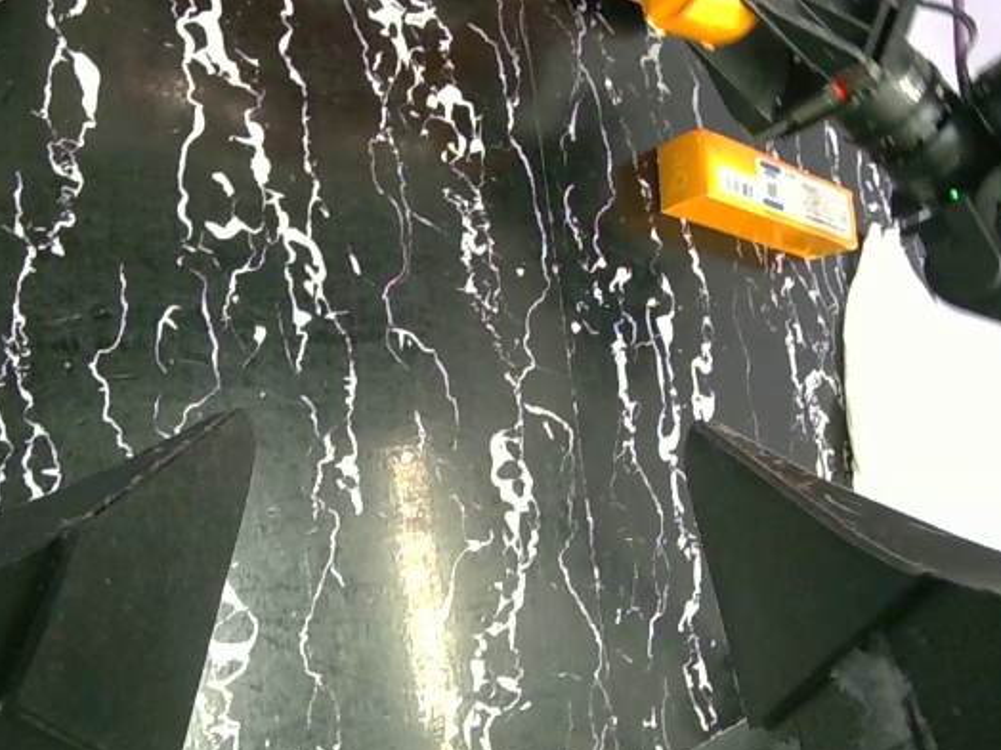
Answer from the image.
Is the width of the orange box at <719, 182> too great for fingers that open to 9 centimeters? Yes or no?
no

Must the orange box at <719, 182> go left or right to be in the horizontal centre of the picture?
left

